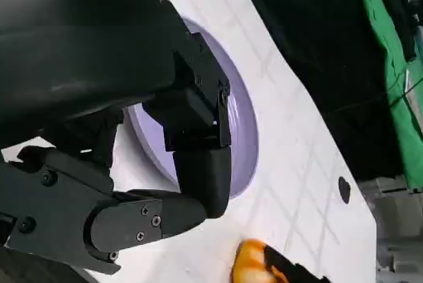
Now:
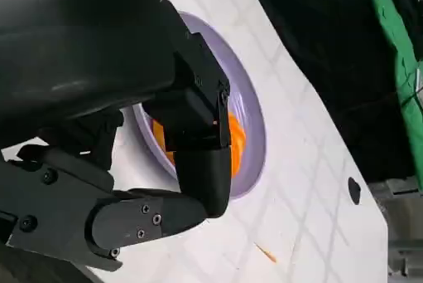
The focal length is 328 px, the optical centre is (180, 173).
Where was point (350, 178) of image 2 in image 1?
[340, 178]
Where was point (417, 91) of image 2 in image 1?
[406, 92]
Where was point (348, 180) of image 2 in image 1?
[339, 179]
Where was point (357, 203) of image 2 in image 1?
[347, 202]
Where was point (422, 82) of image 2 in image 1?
[411, 82]
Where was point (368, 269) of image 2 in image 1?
[357, 266]
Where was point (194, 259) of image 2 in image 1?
[188, 259]
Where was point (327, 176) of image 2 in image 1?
[318, 175]
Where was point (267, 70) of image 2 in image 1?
[260, 72]
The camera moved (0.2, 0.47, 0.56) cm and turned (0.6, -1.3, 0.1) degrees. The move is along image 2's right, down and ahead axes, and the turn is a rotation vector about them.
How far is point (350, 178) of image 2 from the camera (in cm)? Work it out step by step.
In image 1: (340, 178)
Lens distortion: small
With the camera's turn undone = (340, 178) rotated by (-0.6, 1.3, -0.1) degrees = (349, 181)
Shift in y = 181 - 178 = 3 px, too small to triangulate
Depth by eye ≈ 66.9 cm
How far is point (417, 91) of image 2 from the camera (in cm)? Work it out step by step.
In image 1: (406, 92)
Lens distortion: small
With the camera's turn undone = (406, 92) rotated by (-0.6, 1.3, -0.1) degrees = (416, 94)
Shift in y = 94 - 91 = 3 px, too small to triangulate
Depth by eye ≈ 90.8 cm
